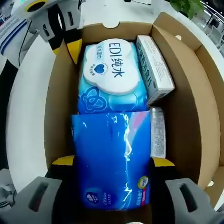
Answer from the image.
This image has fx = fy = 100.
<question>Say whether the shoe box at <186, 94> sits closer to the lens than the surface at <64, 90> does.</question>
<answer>yes</answer>
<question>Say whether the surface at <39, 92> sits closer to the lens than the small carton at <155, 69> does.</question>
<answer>no</answer>
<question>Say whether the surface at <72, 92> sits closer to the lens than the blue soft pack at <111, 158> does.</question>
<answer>no</answer>
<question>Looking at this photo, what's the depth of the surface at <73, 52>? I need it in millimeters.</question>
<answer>approx. 132 mm</answer>
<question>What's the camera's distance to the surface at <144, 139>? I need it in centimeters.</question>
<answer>approx. 10.2 cm</answer>
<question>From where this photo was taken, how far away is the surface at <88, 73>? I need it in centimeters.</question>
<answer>approx. 11.9 cm</answer>
